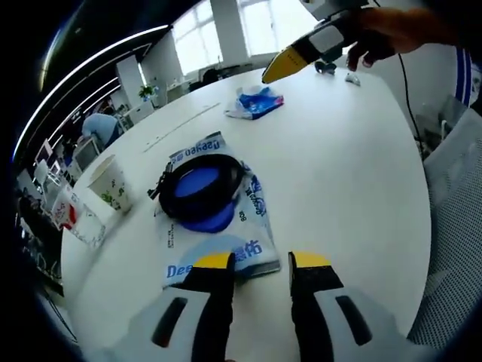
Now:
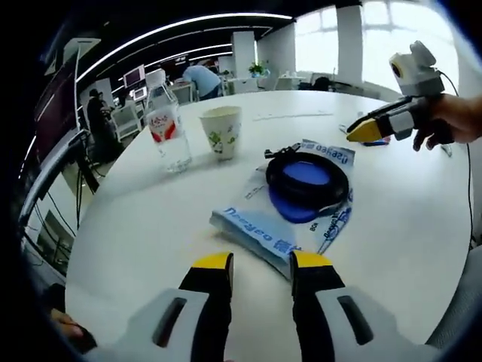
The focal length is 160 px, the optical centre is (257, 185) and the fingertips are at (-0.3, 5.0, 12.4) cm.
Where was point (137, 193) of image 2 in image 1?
[87, 282]
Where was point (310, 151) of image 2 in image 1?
[183, 162]
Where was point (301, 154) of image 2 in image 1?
[178, 170]
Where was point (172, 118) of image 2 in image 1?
[68, 202]
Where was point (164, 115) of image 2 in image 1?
[61, 203]
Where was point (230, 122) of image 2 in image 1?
[111, 175]
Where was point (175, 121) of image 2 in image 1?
[71, 202]
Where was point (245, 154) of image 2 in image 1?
[140, 195]
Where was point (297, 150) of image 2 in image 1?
[172, 170]
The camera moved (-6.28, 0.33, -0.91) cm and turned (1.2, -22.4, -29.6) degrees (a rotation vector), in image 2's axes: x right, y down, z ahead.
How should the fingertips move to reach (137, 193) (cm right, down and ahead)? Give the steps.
Match in image 1: (87, 282)
Lens distortion: too large to triangulate
Depth ≈ 22.0 cm
Right of the camera ≈ -20.8 cm
Down from the camera ≈ 1.3 cm
From the fingertips = (right, down, depth) - fingertips = (-20.8, 1.3, 22.0) - (-0.3, 5.0, 12.4) = (-20.5, -3.7, 9.6) cm
Between the fingers? no
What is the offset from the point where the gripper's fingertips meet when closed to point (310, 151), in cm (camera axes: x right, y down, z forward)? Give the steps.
Match in image 1: (183, 162)
Lens distortion: too large to triangulate
Depth ≈ 23.7 cm
Right of the camera ≈ 8.4 cm
Down from the camera ≈ -5.3 cm
From the fingertips = (right, down, depth) - fingertips = (8.4, -5.3, 23.7) - (-0.3, 5.0, 12.4) = (8.7, -10.3, 11.3) cm
Between the fingers? no
